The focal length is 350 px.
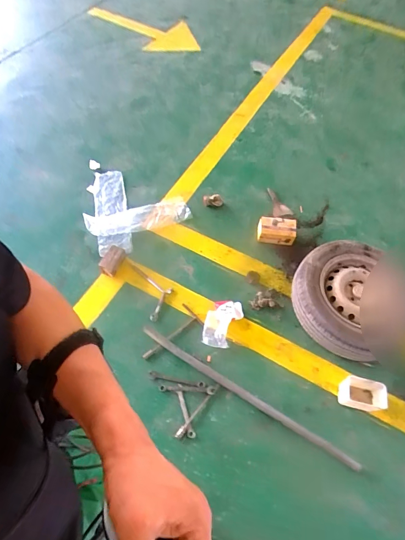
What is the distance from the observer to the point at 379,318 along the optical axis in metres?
1.495

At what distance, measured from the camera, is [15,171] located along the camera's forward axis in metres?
1.822

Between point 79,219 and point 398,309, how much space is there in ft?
5.030

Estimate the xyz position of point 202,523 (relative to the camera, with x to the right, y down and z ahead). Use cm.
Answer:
(0.0, 19.6, 26.8)

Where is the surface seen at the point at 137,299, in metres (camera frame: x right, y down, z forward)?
(-0.285, 0.129, 1.516)

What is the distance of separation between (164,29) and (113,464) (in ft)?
7.410

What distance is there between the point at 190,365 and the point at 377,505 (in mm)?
803

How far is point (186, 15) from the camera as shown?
6.752 ft

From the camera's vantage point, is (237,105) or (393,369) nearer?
(393,369)

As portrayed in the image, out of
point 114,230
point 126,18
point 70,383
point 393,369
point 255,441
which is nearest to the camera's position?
point 70,383

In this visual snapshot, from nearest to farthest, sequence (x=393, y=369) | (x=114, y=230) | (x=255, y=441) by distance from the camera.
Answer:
(x=255, y=441) < (x=393, y=369) < (x=114, y=230)

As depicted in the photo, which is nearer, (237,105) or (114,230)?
(114,230)

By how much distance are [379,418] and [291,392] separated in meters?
0.353

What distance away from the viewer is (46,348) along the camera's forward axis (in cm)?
34.6

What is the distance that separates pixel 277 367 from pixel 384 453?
0.490 m

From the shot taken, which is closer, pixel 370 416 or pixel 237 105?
pixel 370 416

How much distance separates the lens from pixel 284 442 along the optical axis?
1.288 meters

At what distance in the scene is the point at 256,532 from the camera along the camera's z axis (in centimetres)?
116.2

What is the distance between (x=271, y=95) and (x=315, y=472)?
6.546ft

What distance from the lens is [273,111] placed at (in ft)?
7.233

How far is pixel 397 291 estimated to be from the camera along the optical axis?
1552 millimetres

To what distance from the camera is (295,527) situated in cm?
115.7

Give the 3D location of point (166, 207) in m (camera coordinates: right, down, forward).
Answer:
(-0.181, -0.316, 1.741)
